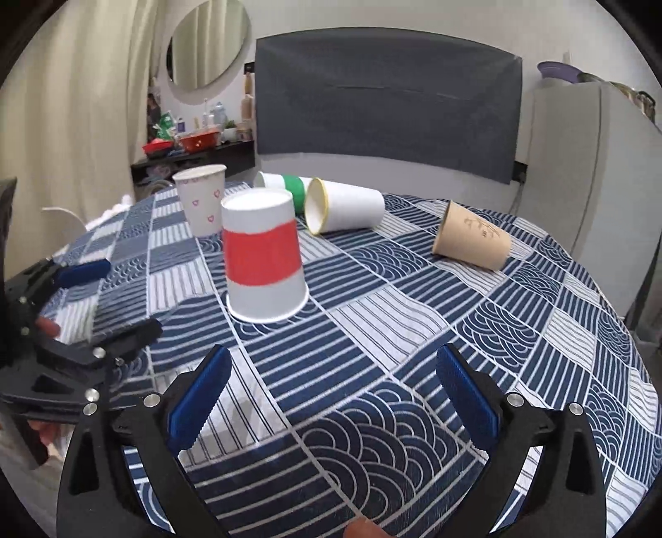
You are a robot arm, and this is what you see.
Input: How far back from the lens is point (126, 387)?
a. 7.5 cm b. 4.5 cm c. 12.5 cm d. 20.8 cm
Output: c
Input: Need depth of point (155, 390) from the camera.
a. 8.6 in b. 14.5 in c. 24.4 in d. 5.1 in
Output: d
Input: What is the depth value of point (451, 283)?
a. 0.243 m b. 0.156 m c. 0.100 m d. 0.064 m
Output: a
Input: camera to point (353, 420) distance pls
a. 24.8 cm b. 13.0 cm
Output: b
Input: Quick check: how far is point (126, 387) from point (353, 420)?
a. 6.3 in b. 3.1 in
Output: a
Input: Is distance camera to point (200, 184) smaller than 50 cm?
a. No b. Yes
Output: b
